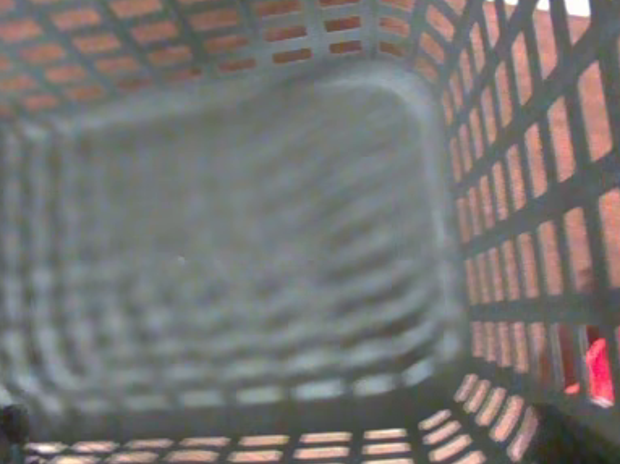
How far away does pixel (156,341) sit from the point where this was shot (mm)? approximately 345 millimetres
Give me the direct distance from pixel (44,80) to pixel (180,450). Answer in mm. approximately 249 millimetres
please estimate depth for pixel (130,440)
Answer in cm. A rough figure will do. approximately 33 centimetres
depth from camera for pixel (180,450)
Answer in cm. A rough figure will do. approximately 30 centimetres
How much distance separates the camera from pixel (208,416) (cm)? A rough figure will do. approximately 33 centimetres
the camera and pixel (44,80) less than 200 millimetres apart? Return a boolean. false
